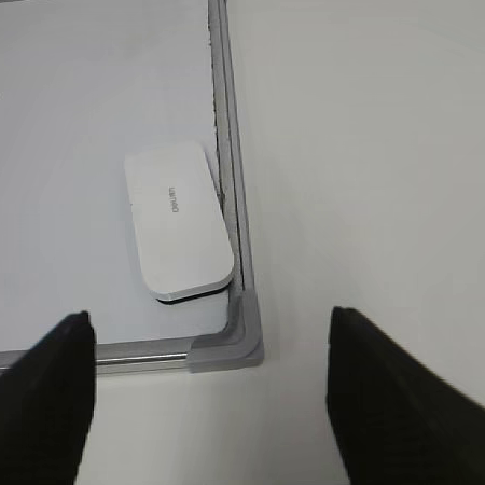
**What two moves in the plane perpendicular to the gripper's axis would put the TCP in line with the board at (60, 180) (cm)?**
11.5 to the left, 6.5 down

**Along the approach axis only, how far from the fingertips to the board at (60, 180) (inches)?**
12.5

